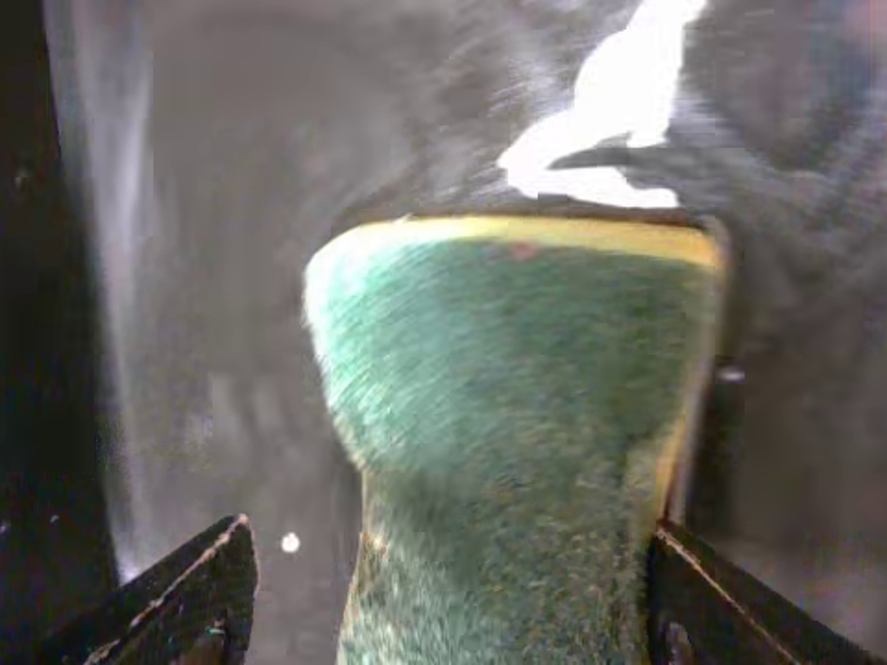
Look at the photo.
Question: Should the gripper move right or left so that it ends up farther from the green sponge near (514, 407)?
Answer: left

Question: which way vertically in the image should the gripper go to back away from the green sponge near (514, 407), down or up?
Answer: down

